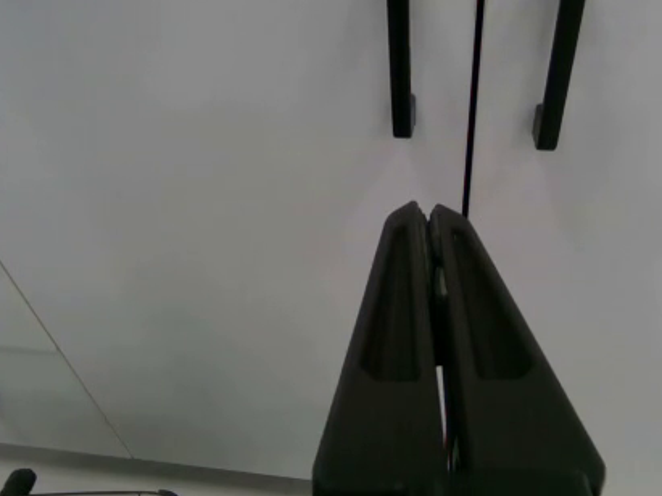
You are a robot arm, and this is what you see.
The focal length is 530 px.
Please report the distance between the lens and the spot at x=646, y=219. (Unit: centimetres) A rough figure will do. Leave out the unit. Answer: 34
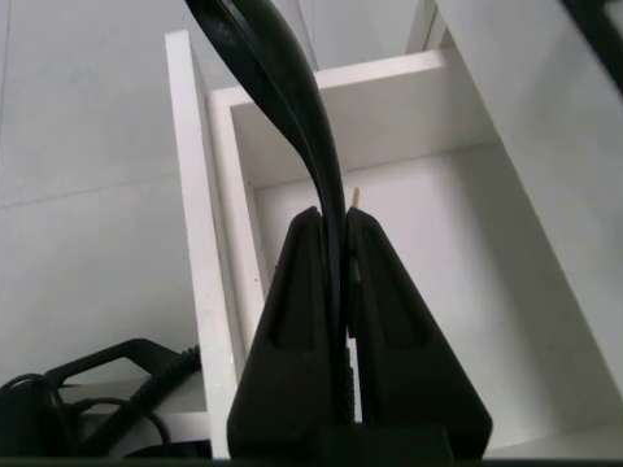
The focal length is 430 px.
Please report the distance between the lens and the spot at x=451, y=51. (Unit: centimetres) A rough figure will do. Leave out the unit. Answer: 32
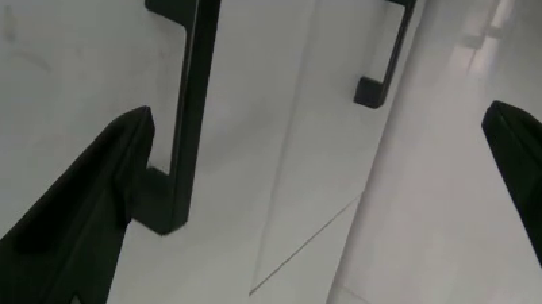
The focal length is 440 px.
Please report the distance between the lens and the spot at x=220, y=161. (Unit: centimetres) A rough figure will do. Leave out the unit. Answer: 23
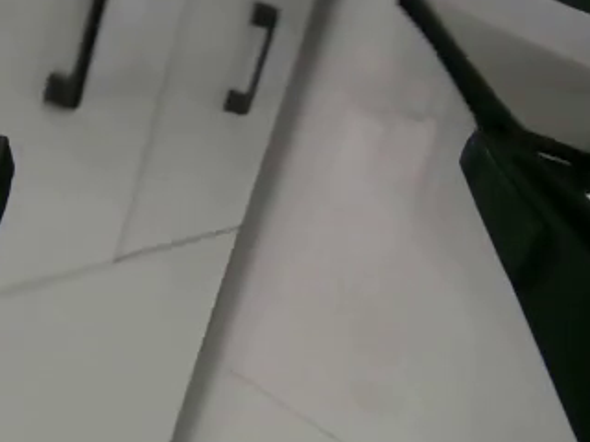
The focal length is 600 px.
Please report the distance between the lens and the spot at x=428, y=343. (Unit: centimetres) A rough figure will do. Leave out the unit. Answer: 69
